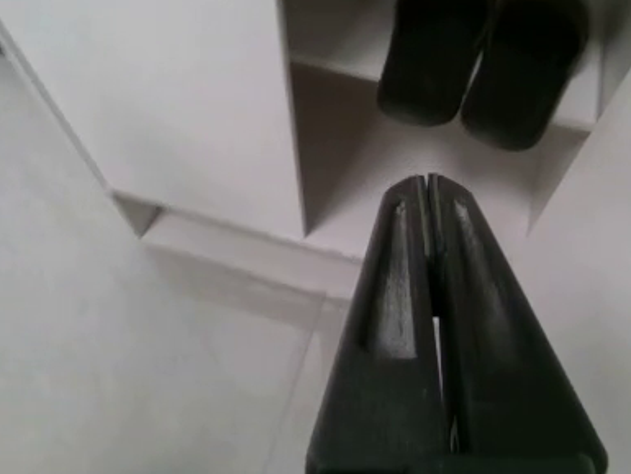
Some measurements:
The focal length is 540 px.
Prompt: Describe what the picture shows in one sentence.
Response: A black gripper points toward an open white cabinet above a pale tiled floor, with a pair of dark, rounded items that look like slippers sitting on a shelf inside.

Prompt: Work out how far the spot at pixel (544, 113) is from the camera's viewpoint. I need it in metres.
Response: 0.455

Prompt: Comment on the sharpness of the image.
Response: Soft and slightly blurry.

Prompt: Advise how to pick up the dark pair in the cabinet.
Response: Grip one at a time by its near end.

Prompt: Estimate, in the real 3D scene, the distance from the black slippers at (477, 33) to the spot at pixel (343, 2). I need it in metres.
Response: 0.140

Prompt: Can you see whether the spot at pixel (48, 50) or the spot at pixel (394, 145) is farther from the camera?
Response: spot at pixel (394, 145)

Prompt: As seen in the photo, which lies farther from the camera: the black slippers at (477, 33) or the spot at pixel (333, 199)?
Response: spot at pixel (333, 199)

